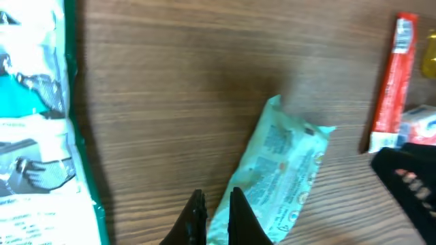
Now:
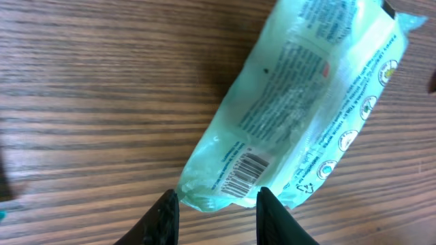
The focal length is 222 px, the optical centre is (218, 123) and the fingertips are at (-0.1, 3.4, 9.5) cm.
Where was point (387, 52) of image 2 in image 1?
[316, 148]
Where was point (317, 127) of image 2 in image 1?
[282, 194]
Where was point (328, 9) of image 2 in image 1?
[277, 141]
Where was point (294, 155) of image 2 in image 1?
[272, 210]
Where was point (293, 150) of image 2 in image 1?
[271, 208]
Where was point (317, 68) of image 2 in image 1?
[276, 167]
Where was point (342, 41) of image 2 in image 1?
[287, 152]
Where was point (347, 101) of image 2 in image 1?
[298, 177]
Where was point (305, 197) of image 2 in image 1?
[284, 234]
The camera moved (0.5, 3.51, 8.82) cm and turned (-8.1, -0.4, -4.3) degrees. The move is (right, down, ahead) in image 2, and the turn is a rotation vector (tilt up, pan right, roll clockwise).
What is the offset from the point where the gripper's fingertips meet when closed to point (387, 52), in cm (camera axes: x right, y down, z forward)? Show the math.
In image 1: (316, 148)
Lens distortion: small
With the camera's turn undone = (316, 148) rotated by (8.1, 0.4, 4.3) degrees = (316, 124)
Parallax in y = 124 - 52 = 72 px
Pixels from centre = 124 - 123 = 1 px
Depth = (focal length * move down - pixels from centre * move ahead) / parallax = (222 * 3.51 - 1 * 8.82) / 72 = (779.22 - 8.82) / 72 = 770.4 / 72 = 10.7 cm
Right of the camera ~ 8.3 cm
Down from the camera ~ -3.4 cm
From the fingertips = (right, down, depth) - fingertips = (8.3, -3.4, 10.7) - (-0.1, 3.4, 9.5) = (8.4, -6.8, 1.2) cm
Would the fingertips close on that exact spot? no
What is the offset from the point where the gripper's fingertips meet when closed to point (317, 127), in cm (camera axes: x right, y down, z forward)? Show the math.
In image 1: (282, 194)
Lens distortion: small
With the camera's turn undone = (282, 194) rotated by (8.1, 0.4, 4.3) degrees = (277, 165)
Parallax in x = 277 - 317 = -40 px
Pixels from centre = 277 - 218 = 59 px
Depth = (focal length * move right - pixels from centre * move ahead) / parallax = (222 * 0.5 - 59 * 8.82) / (-40) = (111 - 520.38) / (-40) = -409.38 / (-40) = 10.2 cm
Right of the camera = (x - centre x) * depth / focal length = (317 - 218) * 10.2 / 222 = 4.5 cm
Down from the camera = (y - centre y) * depth / focal length = (127 - 123) * 10.2 / 222 = 0.2 cm
From the fingertips = (right, down, depth) - fingertips = (4.5, 0.2, 10.2) - (-0.1, 3.4, 9.5) = (4.6, -3.2, 0.7) cm
Would the fingertips close on that exact spot? no
